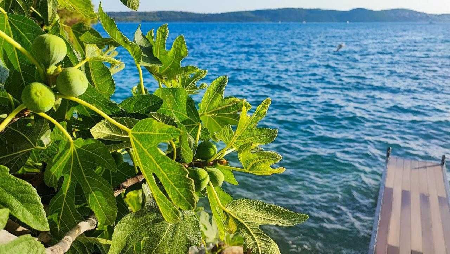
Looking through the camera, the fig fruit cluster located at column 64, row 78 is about 0.501 m away.
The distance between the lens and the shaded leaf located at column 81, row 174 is 0.583 m.
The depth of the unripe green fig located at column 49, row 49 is 0.495 m.
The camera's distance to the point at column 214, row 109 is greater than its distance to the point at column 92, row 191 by 0.153 m.
